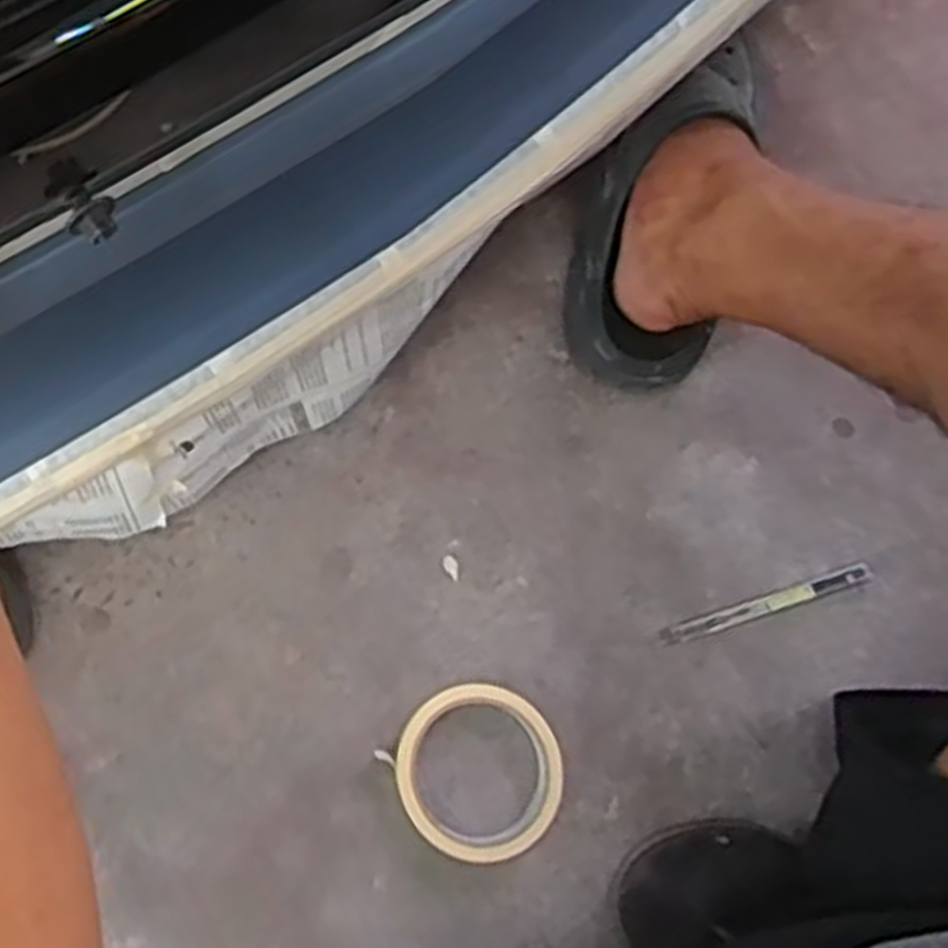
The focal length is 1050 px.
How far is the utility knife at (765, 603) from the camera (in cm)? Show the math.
Edges: (660, 641), (869, 571)
Actual span across the view ≈ 13.8 cm
Span in the image = √((869 − 660)² + (641 − 571)²) = 220 px
Depth = focal length × actual span ÷ span in the image = 1050 × 13.8 ÷ 220 = 65.9 cm
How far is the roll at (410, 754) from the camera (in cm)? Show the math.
Edges: (426, 700), (531, 848)
Actual span across the view ≈ 10.8 cm
Span in the image = √((531 − 426)² + (848 − 700)²) = 181 px
Depth = focal length × actual span ÷ span in the image = 1050 × 10.8 ÷ 181 = 62.7 cm
